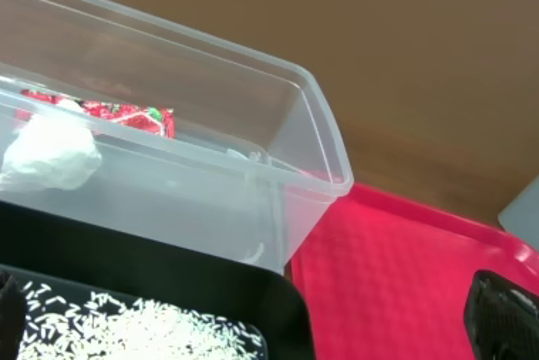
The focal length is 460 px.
Does the TCP fall short of the white tissue at 53,158 after 96 mm along its heading? True or false?
true
Which way must you shift to be aligned with the red tray at 391,255: left or right?
right
Figure out the distance from the fingertips to the red snack wrapper at 138,115. Answer in mm. No need to be exact. Number only.
340
What is the projected distance from the fingertips to the red tray at 391,255 along the approach direction? Answer in mm. No need to be exact. Number only.
250
